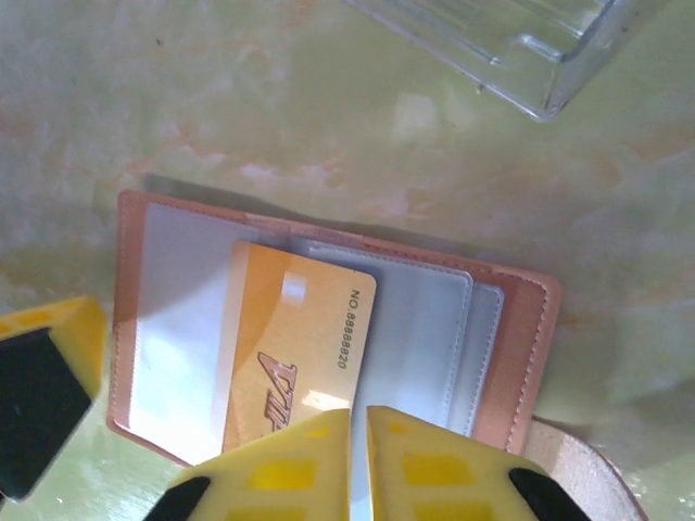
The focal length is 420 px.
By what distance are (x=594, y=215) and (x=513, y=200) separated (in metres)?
0.021

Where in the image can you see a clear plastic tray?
(521, 43)

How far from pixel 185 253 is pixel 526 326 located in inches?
5.02

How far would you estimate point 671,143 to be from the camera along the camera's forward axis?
0.337 feet

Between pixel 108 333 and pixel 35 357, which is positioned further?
pixel 108 333

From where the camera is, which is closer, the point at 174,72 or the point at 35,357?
the point at 35,357

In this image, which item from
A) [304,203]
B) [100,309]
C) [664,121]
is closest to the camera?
[664,121]

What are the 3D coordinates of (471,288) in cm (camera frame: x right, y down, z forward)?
(3.6, 0.8, 12.4)

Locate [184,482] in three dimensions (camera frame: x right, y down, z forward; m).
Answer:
(-0.025, 0.033, 0.062)

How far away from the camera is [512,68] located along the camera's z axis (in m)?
0.116

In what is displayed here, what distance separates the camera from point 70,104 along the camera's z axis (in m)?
0.191

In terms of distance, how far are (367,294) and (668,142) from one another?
90 mm

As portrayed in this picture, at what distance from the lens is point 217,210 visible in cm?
16.1

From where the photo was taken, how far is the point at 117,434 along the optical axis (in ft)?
0.631

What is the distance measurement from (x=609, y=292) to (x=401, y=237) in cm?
5.9

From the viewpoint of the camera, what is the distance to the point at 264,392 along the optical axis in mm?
156

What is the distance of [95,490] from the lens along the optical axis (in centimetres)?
20.2

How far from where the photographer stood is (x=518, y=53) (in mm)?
115
